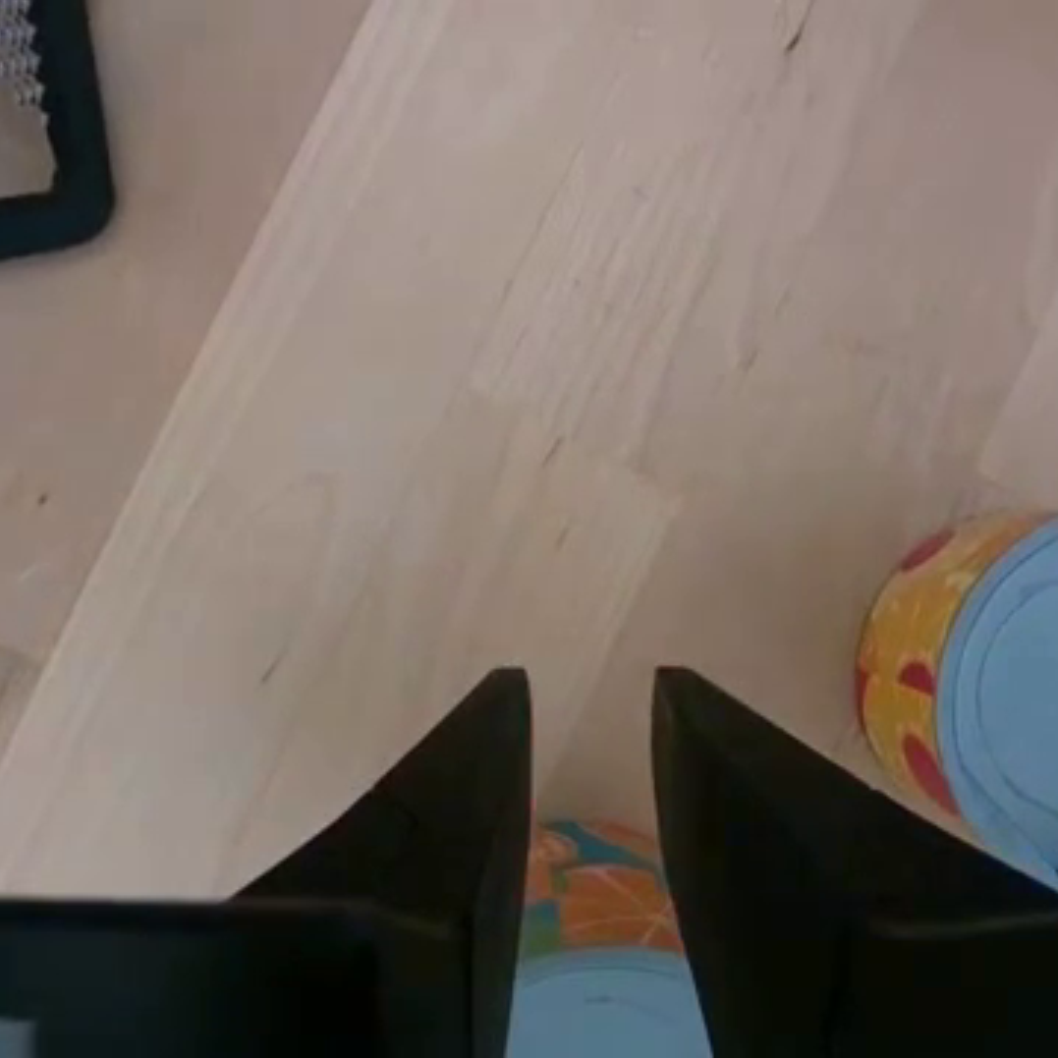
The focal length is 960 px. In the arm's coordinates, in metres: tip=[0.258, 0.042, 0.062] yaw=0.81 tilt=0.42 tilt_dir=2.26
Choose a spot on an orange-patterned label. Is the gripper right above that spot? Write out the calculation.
Orange-patterned label: pixel (576, 879)
Spot straight below the gripper: (533, 666)
Error right in the picture ≈ 0.004 m
Error up in the picture ≈ -0.032 m
Picture right, in the arm's axes = (cos(yaw), sin(yaw)) = (cos(0.81), sin(0.81)) = (0.689, 0.724)
Picture up, in the arm's axes = (-sin(yaw), cos(yaw)) = (-0.724, 0.689)
Move = error right × picture right + error up × picture up = 0.004 × (0.689, 0.724) + (-0.032) × (-0.724, 0.689) = (0.026, -0.019) m
New position = tip + move = (0.258, 0.042) + (0.026, -0.019) = (0.284, 0.023) m
Length of the move = √(0.026² + (-0.019)²) = 0.032 m
Lined up (within 0.02 m)? 0.032 ≥ 0.02, so no
